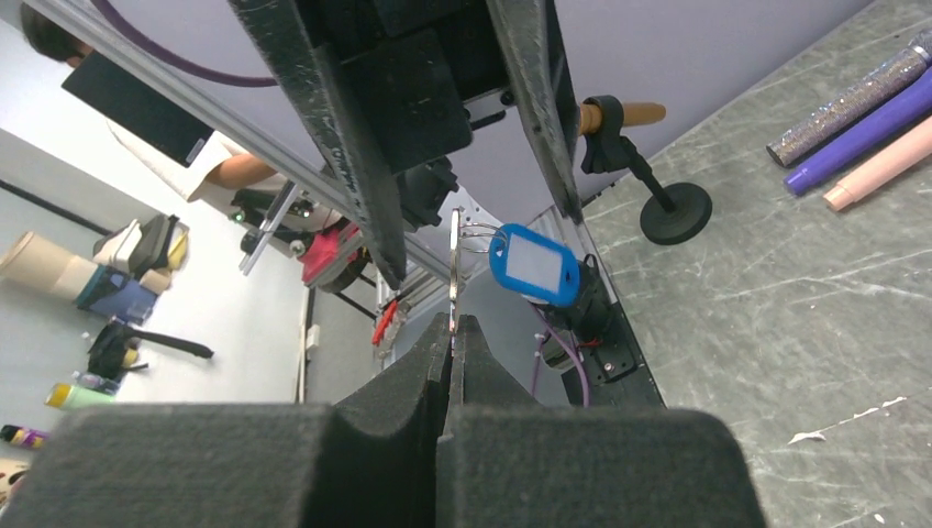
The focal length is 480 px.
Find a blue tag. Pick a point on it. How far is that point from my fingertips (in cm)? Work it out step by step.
Where the fingertips would meet: pixel (456, 321), depth ≈ 14.9 cm
Blue tag: pixel (532, 263), depth ≈ 60.1 cm
Forward = object depth - fingertip depth = 60.1 - 14.9 = 45.2 cm
Right of the fingertips ≈ 7.8 cm
Down from the fingertips ≈ -1.7 cm
Distance = sqrt(forward^2 + right^2 + down^2) = sqrt(45.2^2 + 7.8^2 + (-1.7)^2) = 45.9 cm
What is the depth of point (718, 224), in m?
0.693
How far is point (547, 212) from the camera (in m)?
0.965
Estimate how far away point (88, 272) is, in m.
2.439
